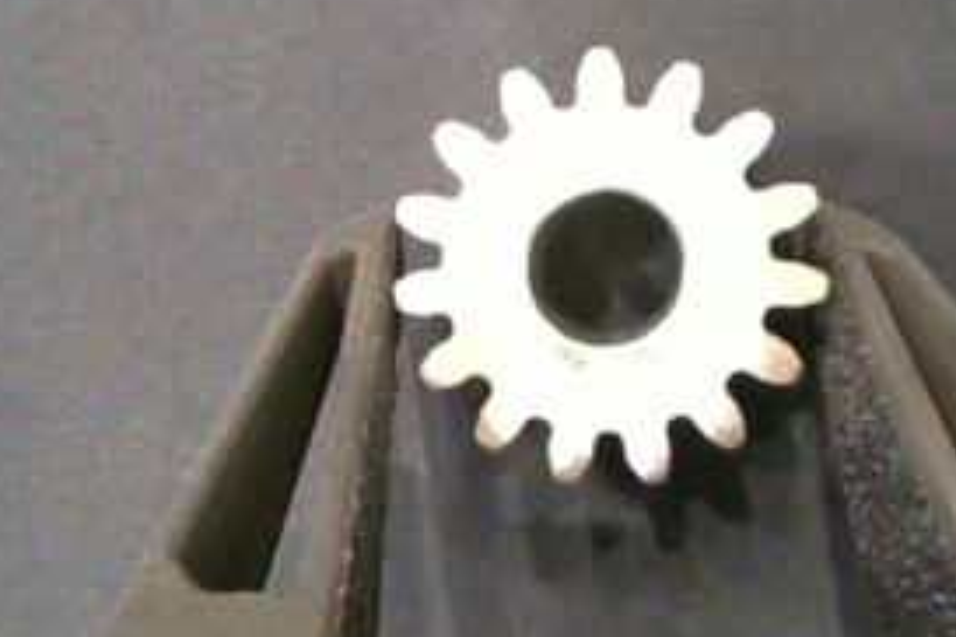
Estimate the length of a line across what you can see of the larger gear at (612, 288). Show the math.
Physical span ≈ 3.5 cm
Edge pixels: (612, 57), (612, 432)
Span in pixels = 432 - 57 = 375 px
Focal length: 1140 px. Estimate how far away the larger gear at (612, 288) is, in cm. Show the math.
Distance from the camera = focal length * physical span / span in pixels = 1140 * 3.5 / 375 = 10.6 cm
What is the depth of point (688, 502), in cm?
13.4
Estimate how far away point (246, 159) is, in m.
0.139
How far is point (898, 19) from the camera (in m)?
0.130
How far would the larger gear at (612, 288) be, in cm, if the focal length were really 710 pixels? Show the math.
Distance from the camera = focal length * physical span / span in pixels = 710 * 3.5 / 375 = 6.6 cm
